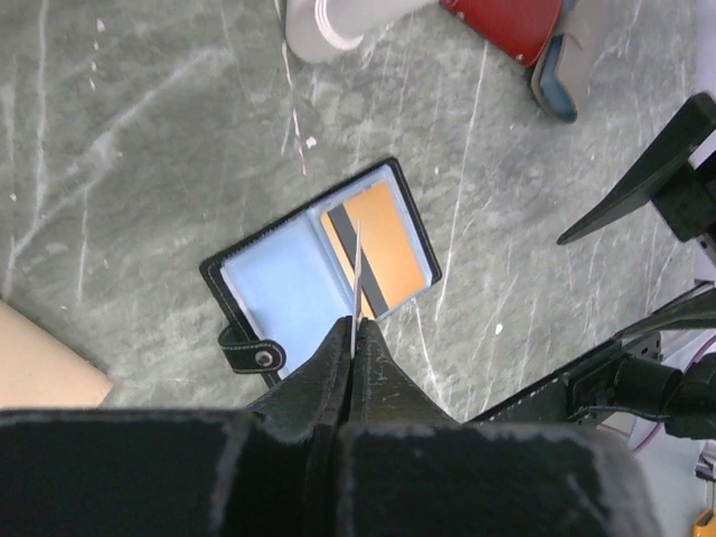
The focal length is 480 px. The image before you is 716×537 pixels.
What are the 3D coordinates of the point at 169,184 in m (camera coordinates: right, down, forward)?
(-0.105, -0.047, 0.274)

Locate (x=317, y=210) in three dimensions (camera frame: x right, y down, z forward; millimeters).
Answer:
(-26, -37, 315)

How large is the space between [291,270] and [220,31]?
14.5 cm

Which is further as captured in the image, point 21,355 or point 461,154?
point 461,154

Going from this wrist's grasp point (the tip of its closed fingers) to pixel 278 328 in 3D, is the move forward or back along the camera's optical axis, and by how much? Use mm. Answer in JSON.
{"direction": "forward", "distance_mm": 158}

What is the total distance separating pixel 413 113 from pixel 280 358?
8.15 inches

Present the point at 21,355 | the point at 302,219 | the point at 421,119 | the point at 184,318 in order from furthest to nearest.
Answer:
the point at 421,119, the point at 302,219, the point at 184,318, the point at 21,355

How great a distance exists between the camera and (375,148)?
34.7cm

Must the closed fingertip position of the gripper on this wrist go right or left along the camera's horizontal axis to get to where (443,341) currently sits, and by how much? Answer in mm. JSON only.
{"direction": "right", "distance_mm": 72}

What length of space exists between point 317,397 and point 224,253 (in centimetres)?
22.1

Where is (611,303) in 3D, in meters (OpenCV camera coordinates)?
(0.296, 0.041, 0.549)

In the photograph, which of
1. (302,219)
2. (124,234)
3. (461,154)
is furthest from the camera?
(461,154)

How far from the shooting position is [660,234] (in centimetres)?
60.3

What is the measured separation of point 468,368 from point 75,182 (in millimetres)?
325

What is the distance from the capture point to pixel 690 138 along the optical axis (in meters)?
0.27

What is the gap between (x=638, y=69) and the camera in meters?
0.54

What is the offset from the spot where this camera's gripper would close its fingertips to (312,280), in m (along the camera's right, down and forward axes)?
(-0.030, -0.011, 0.169)

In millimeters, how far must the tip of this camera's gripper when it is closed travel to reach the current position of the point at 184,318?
170

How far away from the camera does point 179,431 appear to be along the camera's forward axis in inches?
1.33

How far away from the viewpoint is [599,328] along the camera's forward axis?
0.54 meters

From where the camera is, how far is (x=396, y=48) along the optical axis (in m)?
0.35

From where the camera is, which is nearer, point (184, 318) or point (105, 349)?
point (105, 349)

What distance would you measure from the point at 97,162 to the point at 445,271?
0.26 metres

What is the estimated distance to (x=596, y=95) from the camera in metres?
0.49

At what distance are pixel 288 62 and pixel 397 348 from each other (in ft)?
0.71

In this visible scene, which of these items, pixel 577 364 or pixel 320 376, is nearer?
pixel 320 376

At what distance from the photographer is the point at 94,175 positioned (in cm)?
25.3
